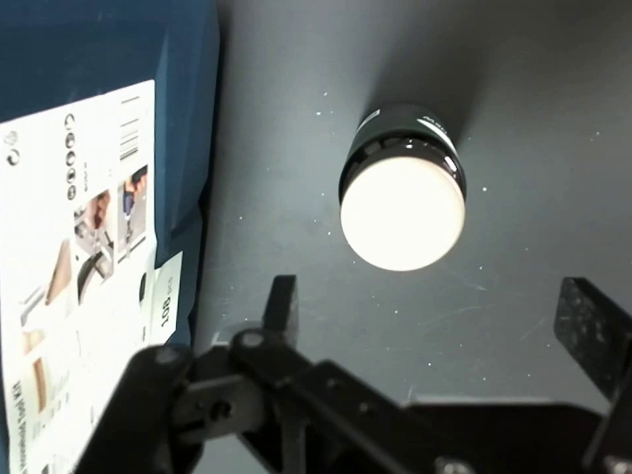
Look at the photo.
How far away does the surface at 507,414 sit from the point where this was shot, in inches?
3.6
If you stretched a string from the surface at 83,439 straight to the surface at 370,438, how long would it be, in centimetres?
21.9
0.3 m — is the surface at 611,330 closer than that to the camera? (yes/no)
yes
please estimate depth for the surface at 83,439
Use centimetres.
24.5
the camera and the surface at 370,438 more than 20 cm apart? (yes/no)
no
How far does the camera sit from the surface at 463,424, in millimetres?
89
